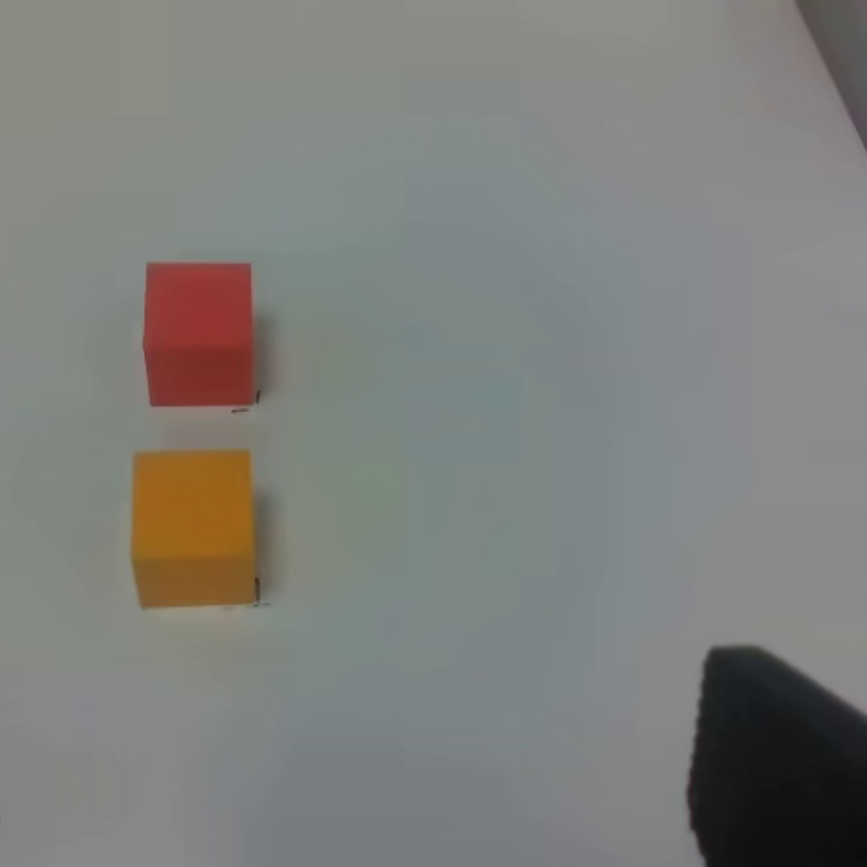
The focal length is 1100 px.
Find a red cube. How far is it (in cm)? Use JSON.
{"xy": [195, 335], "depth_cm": 41.1}
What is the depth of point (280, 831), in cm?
34.6
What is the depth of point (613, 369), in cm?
45.9
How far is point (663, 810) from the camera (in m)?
0.355
